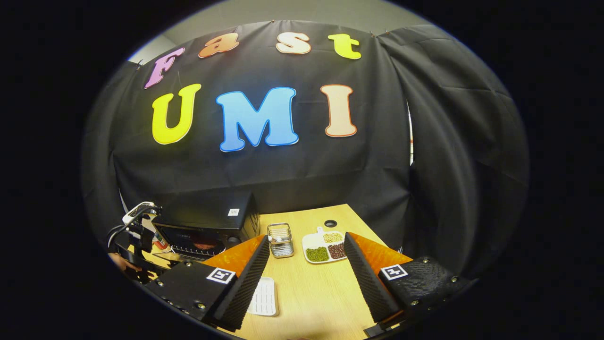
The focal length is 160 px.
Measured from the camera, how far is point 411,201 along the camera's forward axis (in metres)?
0.631

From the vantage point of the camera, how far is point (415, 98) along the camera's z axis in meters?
0.465

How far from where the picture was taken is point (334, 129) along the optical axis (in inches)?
25.23

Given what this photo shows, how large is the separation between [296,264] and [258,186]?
40.2 centimetres

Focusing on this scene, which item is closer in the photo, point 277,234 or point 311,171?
point 277,234

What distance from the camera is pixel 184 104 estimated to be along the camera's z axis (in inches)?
18.42

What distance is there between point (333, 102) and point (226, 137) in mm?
505

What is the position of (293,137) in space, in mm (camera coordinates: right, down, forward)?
(-38, -174, 626)

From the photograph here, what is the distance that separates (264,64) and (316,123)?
419mm

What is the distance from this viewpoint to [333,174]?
0.698 meters

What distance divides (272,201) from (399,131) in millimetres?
726

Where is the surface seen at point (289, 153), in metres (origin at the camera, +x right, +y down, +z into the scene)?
(-0.055, -0.095, 0.641)

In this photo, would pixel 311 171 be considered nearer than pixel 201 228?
No

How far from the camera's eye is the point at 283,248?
43.9 cm

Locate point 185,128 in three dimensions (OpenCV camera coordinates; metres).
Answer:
(-0.527, -0.228, 0.500)

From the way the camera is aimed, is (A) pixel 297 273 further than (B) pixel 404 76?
No

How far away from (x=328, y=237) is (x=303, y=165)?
1.172 ft

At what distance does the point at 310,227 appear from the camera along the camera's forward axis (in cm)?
58.4

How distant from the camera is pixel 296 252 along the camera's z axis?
44.8 cm

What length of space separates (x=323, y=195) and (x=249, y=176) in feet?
1.179

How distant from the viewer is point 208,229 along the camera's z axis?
310 millimetres
